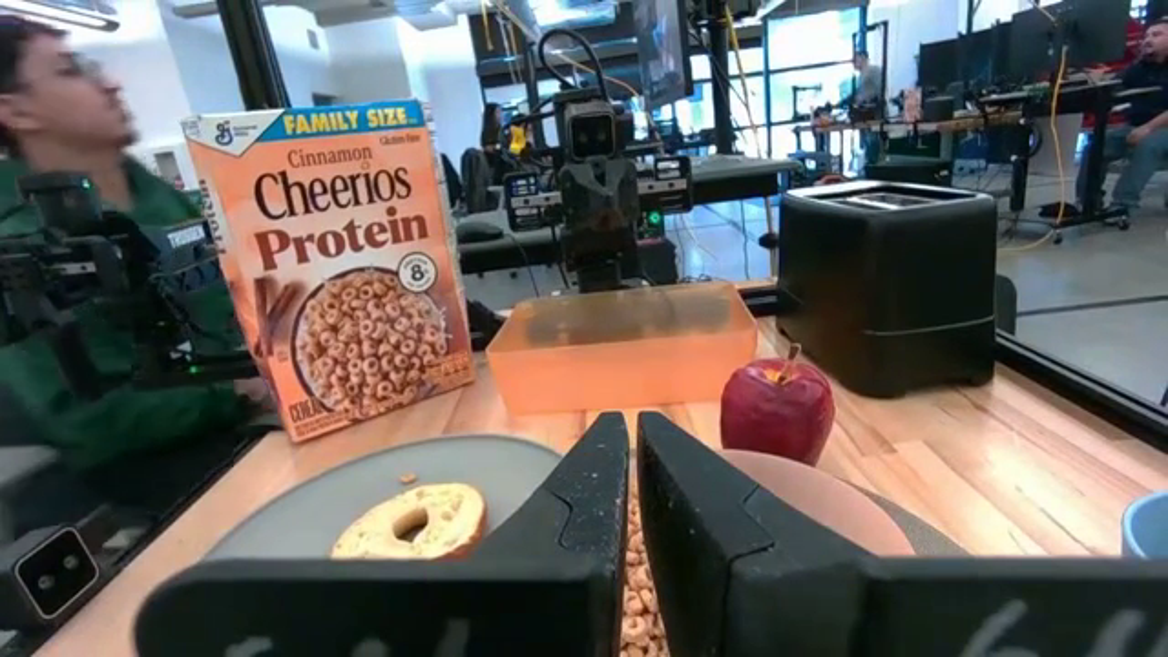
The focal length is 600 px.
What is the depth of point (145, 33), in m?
3.695
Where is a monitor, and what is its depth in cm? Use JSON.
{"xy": [663, 35], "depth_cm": 117.6}
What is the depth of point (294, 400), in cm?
56.7
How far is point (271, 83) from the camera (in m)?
0.693
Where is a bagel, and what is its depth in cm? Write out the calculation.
Position in the image: (435, 511)
Edges: (353, 521), (484, 521)
Size in the image = 484 - 353 = 131 px
Actual size: about 8.8 cm
Distance from the camera = focal length * actual size / size in the image = 600 * 8.8 / 131 = 40.3 cm
